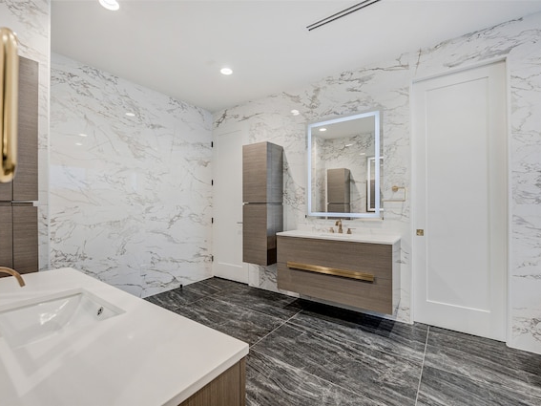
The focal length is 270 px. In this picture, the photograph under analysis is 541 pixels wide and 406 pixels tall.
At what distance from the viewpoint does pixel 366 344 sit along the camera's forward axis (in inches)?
96.4

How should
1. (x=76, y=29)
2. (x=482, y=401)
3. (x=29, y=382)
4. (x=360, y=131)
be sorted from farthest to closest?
1. (x=360, y=131)
2. (x=76, y=29)
3. (x=482, y=401)
4. (x=29, y=382)

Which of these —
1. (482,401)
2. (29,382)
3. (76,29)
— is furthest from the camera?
(76,29)

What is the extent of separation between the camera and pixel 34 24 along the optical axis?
1899 mm

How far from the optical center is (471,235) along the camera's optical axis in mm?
2607

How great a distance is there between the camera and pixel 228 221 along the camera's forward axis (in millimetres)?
4337

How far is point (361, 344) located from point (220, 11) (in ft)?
10.2

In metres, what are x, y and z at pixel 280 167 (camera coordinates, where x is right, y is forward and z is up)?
(0.14, 3.74, 0.49)

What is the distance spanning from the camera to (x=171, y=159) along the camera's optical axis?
3.91 metres

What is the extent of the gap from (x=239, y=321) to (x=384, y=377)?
1.46 meters

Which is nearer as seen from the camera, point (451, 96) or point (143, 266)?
point (451, 96)

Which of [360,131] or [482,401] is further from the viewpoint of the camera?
[360,131]

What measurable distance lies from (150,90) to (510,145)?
13.4ft

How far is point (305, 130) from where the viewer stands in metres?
3.55

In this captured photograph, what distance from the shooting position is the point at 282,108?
3757 millimetres

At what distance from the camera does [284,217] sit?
3756 mm

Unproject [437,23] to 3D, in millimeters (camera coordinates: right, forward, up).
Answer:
(1465, 2399, 1576)

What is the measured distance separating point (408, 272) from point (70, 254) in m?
3.62

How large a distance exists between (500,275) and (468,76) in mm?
1872

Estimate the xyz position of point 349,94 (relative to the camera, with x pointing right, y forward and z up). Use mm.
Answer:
(934, 3207, 1288)

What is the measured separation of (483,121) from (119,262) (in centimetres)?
421

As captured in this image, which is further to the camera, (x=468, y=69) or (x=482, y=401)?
(x=468, y=69)

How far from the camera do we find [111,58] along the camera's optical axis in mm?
2883
